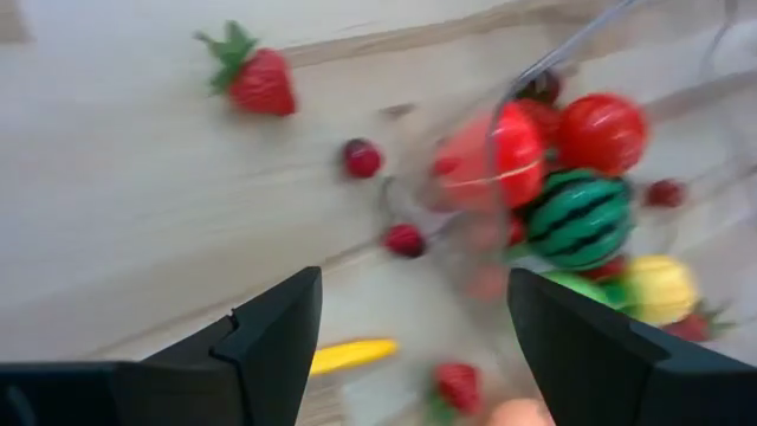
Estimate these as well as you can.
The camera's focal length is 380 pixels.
Shifting my gaze from the strawberry seen at x=253, y=78 to the striped watermelon in this shot, do my eyes move right or left?
=> right
Panning which way, left or right, would be sensible if you want the striped watermelon centred in the shot?
=> right
Gust hitting the strawberry seen at x=253, y=78 on its centre-facing side: would it move right or left in the photo?
=> left
